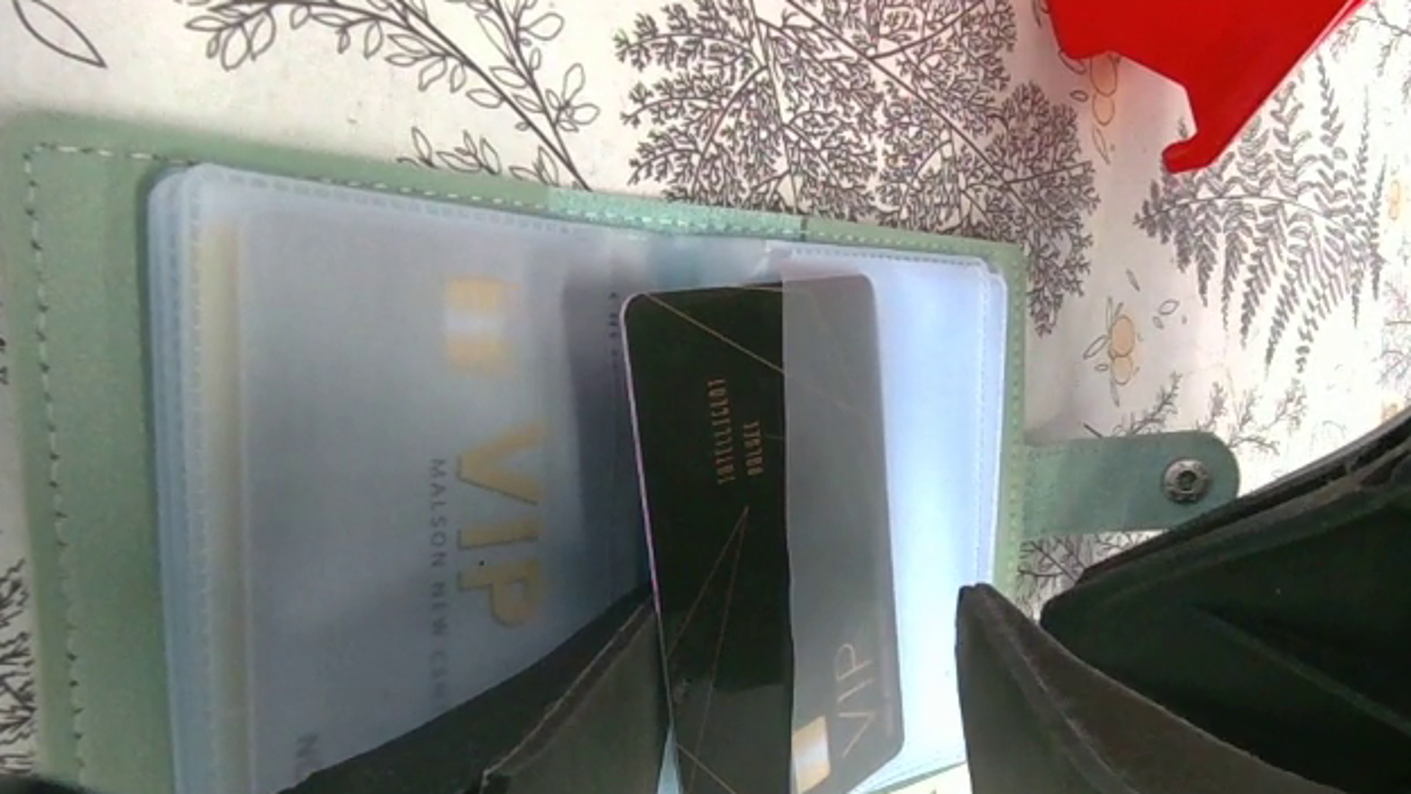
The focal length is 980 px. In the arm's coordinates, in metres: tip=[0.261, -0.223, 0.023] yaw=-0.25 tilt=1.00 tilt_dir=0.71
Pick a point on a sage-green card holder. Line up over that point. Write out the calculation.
Sage-green card holder: pixel (78, 166)
Spot straight below the gripper: (796, 597)
Offset right in the image ≈ -0.087 m
Offset up in the image ≈ 0.056 m
Image right, in the arm's axes = (cos(yaw), sin(yaw)) = (cos(-0.25), sin(-0.25)) = (0.969, -0.247)
Image up, in the arm's axes = (-sin(yaw), cos(yaw)) = (0.247, 0.969)
Move = offset right × image right + offset up × image up = -0.087 × (0.969, -0.247) + 0.056 × (0.247, 0.969) = (-0.070, 0.076) m
Target = tip + move = (0.261, -0.223) + (-0.070, 0.076) = (0.191, -0.147) m
Length of the move = √((-0.070)² + 0.076²) = 0.103 m
Already lined up (within 0.02 m)? 0.103 ≥ 0.02, so no
